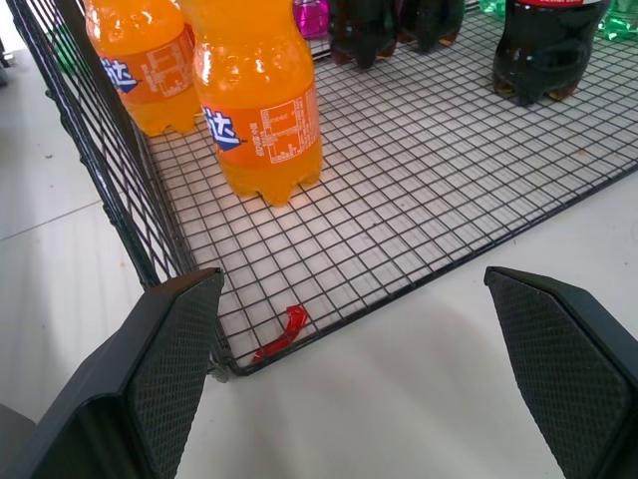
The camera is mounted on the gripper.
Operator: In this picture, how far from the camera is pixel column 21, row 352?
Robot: 7.5 inches
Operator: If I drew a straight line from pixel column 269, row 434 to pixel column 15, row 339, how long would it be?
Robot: 5.6 inches
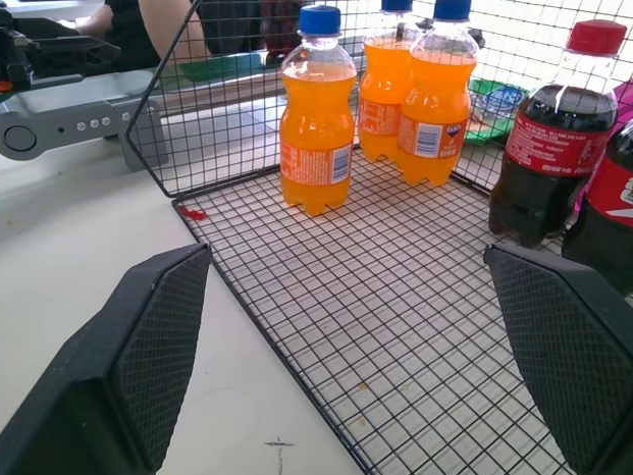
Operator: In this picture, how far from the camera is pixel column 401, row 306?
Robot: 11.6 inches
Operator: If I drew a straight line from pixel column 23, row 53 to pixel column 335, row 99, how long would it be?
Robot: 11.3 inches
